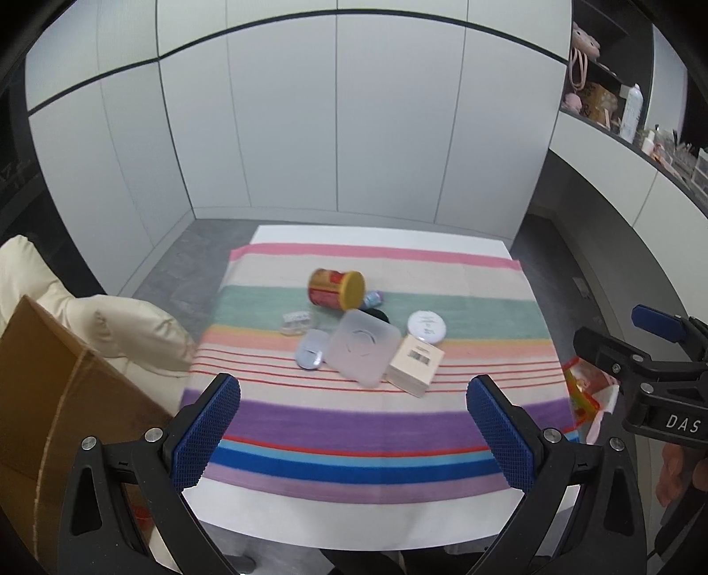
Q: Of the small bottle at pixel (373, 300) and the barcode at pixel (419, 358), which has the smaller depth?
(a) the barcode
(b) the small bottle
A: a
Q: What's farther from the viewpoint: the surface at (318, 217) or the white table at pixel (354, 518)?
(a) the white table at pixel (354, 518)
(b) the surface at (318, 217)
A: b
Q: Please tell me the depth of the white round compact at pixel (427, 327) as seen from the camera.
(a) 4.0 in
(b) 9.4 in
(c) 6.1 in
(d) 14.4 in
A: d
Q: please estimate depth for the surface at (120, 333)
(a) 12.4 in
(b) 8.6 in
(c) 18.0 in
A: a
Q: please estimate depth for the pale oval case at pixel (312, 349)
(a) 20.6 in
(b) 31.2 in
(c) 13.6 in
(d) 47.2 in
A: c
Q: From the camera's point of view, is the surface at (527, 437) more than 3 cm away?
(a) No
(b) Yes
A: b
